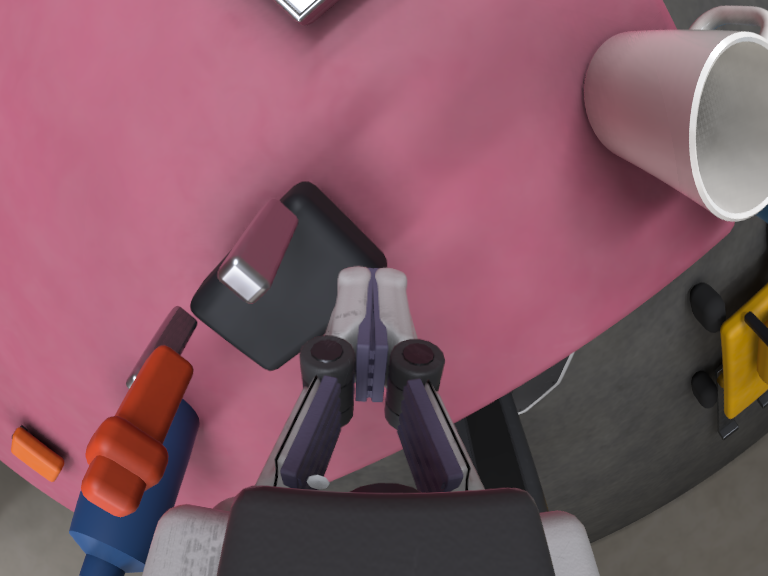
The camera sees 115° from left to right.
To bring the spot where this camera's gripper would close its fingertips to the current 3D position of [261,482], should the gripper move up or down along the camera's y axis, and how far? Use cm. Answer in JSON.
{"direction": "down", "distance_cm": 3.2}

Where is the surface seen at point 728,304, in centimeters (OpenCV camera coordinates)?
(155.2, 7.4, 123.7)

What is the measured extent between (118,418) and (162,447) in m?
0.01

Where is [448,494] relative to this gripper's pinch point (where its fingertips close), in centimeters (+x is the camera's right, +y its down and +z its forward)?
(1.1, 1.1, -10.2)

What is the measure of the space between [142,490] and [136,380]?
0.115 feet

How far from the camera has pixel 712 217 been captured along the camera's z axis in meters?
0.22

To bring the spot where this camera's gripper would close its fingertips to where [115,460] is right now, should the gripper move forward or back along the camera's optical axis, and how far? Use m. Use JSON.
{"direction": "back", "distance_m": 0.061}

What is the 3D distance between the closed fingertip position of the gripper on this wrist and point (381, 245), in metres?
0.10

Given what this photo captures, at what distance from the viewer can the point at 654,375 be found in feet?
4.72

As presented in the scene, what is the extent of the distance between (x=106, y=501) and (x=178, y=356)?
5.5 centimetres

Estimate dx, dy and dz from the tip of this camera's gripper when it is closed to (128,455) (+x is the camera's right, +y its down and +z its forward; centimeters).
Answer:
(-6.1, 3.3, -5.9)

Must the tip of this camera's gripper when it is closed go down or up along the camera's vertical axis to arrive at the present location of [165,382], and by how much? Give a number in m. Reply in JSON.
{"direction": "down", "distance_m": 0.019}

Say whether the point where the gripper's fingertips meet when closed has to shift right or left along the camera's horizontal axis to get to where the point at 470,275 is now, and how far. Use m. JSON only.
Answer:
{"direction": "right", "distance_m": 0.061}

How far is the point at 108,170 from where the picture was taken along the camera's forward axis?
197 millimetres

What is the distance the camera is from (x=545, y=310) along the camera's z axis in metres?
0.26

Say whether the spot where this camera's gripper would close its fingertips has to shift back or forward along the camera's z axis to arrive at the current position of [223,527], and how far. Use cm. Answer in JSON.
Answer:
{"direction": "back", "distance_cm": 9.0}

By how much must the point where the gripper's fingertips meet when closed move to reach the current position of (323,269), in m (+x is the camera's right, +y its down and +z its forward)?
(-0.025, -0.019, 0.047)

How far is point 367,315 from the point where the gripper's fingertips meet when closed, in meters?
0.02

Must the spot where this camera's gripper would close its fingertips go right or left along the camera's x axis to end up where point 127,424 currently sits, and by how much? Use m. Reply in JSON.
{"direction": "left", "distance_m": 0.064}

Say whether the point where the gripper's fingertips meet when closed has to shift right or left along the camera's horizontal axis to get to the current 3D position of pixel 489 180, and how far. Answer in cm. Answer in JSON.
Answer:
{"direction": "right", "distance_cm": 6.6}
